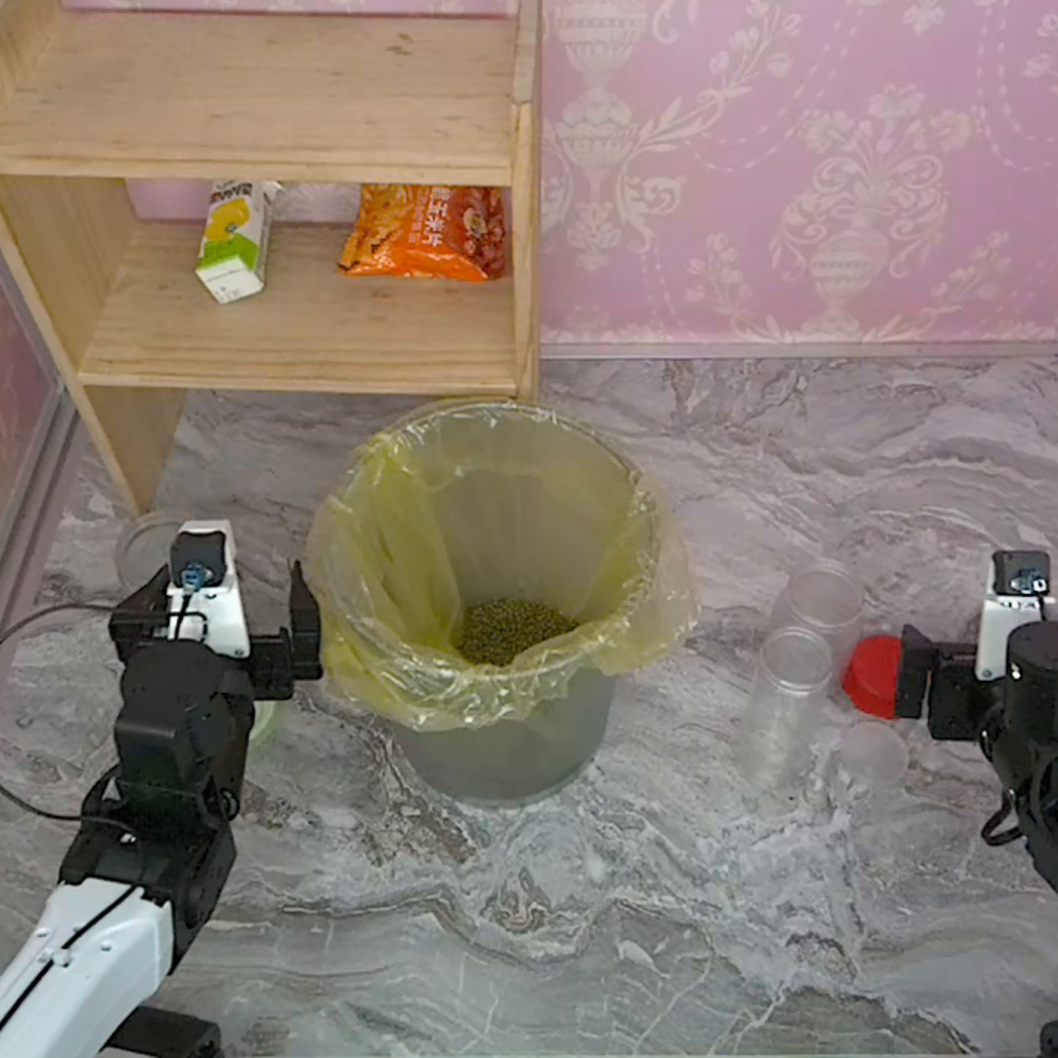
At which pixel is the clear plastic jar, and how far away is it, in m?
(871, 759), 0.921 m
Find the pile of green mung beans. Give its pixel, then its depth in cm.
(498, 629), 98.1 cm
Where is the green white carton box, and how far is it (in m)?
(232, 263), 0.941 m
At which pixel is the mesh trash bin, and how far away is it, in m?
(553, 756), 0.924 m
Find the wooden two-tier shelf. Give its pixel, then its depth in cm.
(196, 202), 99.2 cm
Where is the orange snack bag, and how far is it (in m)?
(401, 232), 0.968 m
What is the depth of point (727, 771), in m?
0.922
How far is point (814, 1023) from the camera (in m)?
0.800
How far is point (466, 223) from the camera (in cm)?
98.4
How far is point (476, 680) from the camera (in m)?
0.675
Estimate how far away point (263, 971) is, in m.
0.825
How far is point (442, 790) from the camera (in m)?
0.913
